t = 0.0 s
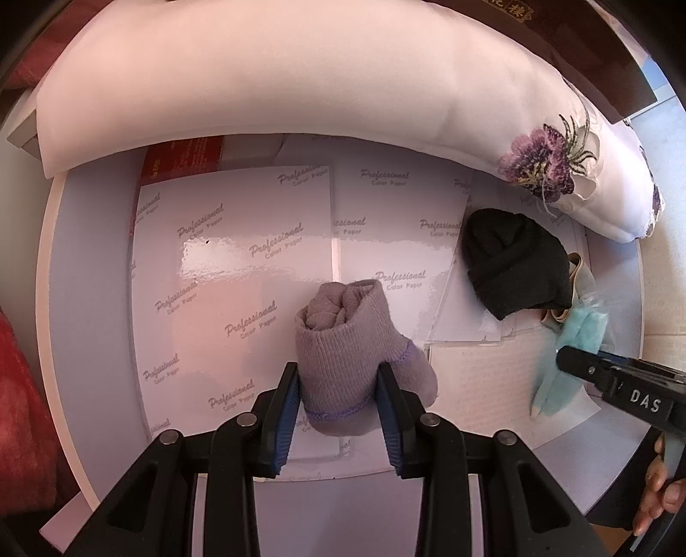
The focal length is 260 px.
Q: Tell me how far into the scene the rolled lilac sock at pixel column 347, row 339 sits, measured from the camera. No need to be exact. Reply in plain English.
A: Depth: 105 millimeters.
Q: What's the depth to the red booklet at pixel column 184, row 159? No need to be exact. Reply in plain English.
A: It's about 155 millimeters away.
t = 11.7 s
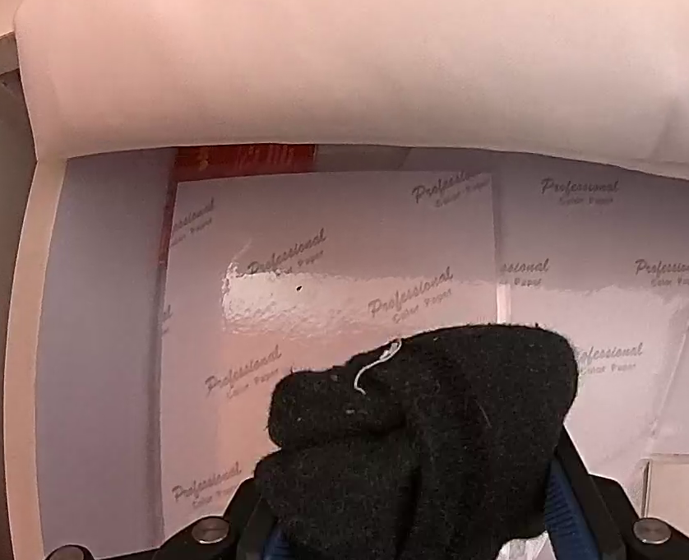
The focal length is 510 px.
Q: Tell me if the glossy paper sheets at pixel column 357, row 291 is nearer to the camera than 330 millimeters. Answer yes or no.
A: Yes
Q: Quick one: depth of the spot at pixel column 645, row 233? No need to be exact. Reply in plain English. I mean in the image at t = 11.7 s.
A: 210 millimeters or so.
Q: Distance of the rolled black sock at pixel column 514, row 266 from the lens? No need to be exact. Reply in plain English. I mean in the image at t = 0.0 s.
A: I'd say 147 millimeters.
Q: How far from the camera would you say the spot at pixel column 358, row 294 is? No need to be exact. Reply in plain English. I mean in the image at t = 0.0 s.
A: The spot at pixel column 358, row 294 sits about 117 millimeters away.
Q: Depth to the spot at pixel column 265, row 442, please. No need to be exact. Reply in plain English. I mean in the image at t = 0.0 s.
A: I'd say 66 millimeters.
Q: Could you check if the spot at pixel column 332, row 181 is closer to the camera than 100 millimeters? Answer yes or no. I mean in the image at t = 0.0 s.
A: No
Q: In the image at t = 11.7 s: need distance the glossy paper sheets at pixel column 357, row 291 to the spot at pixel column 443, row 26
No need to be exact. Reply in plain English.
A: My estimate is 130 millimeters.
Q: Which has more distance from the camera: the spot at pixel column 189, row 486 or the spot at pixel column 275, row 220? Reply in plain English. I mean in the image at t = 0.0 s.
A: The more distant is the spot at pixel column 275, row 220.
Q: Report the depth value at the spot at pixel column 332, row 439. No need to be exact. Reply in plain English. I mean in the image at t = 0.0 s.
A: Its depth is about 163 millimeters.
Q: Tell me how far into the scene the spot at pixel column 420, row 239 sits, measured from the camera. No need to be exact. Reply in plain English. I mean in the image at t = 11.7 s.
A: 226 millimeters or so.
